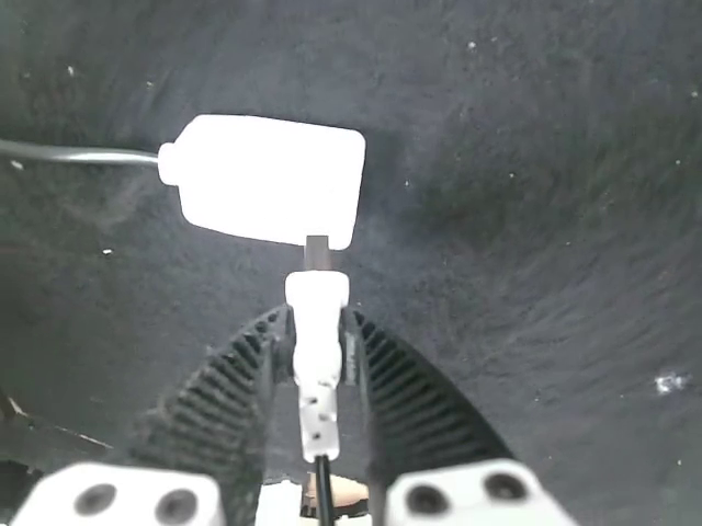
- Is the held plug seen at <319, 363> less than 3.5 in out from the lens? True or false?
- false
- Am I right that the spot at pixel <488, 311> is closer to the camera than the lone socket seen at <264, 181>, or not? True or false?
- false
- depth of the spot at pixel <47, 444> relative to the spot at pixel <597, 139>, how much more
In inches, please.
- 4.8 in
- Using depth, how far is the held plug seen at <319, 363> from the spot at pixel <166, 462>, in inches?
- 1.9 in
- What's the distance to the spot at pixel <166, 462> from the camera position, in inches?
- 3.2 in
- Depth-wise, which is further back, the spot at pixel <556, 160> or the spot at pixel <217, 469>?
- the spot at pixel <556, 160>
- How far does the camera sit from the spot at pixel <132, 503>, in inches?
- 2.8 in
